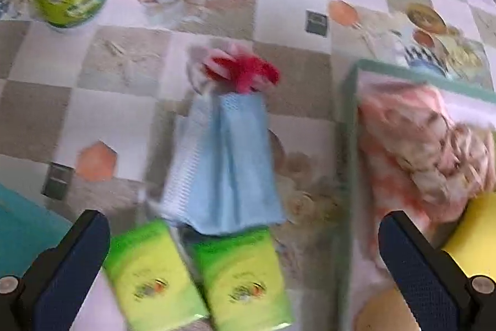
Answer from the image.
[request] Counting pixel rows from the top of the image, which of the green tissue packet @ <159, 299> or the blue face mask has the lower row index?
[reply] the blue face mask
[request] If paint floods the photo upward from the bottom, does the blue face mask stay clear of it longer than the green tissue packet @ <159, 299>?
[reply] yes
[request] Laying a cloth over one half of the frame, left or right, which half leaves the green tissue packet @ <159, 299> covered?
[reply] left
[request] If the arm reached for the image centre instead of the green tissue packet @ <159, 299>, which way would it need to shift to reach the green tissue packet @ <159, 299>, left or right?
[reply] left
